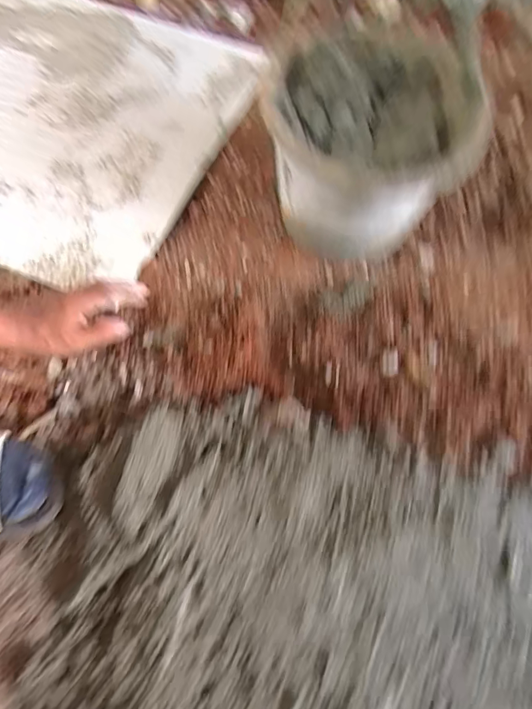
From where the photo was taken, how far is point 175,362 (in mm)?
527

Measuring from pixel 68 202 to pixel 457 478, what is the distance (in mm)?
663

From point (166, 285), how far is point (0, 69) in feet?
1.73

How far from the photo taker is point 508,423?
511mm

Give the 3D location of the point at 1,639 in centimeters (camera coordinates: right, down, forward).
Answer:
(-26.6, 28.7, 40.2)

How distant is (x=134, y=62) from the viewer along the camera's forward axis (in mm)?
753

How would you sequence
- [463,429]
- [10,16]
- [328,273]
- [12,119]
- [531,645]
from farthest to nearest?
[10,16] → [12,119] → [328,273] → [463,429] → [531,645]

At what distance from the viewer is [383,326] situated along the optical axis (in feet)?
1.80

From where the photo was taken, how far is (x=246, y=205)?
629 mm

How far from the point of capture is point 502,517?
0.45m

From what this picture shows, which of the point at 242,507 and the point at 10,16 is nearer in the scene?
the point at 242,507

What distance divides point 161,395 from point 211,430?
8.0 centimetres

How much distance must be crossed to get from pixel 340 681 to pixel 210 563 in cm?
16.3

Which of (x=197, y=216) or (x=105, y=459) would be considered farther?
(x=197, y=216)

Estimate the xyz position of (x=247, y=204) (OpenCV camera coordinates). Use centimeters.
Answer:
(-2.9, -23.7, 63.0)

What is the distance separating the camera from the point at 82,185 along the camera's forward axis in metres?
0.61

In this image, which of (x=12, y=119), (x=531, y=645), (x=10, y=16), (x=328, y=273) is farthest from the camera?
(x=10, y=16)

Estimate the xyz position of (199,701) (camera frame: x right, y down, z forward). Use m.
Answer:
(-0.062, 0.322, 0.370)

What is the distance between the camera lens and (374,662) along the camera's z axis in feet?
1.27

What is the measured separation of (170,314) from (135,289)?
0.227ft

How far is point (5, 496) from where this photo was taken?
1.418 feet

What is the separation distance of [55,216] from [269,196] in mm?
318

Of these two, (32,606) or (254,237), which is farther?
(254,237)
